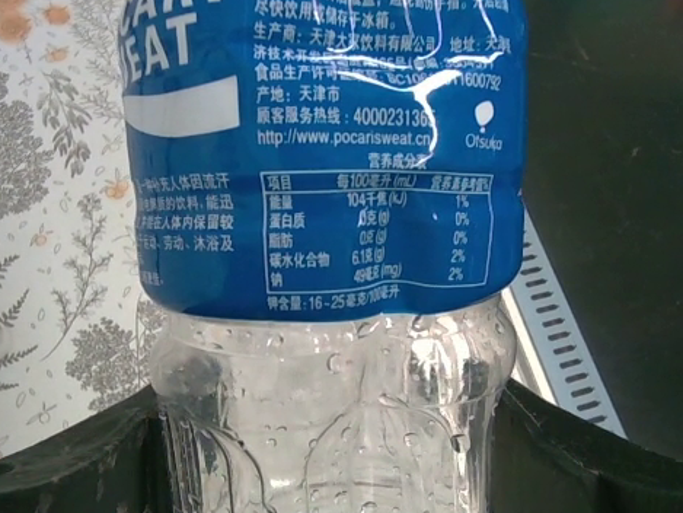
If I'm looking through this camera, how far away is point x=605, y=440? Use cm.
It's about 8.7 centimeters away.

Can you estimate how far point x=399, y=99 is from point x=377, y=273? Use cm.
The distance is about 2.2 centimeters.

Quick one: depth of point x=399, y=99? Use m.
About 0.071 meters from the camera.

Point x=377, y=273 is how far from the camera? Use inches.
About 2.9 inches.

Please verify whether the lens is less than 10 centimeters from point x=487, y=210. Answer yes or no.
yes

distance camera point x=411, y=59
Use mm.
About 72 millimeters.

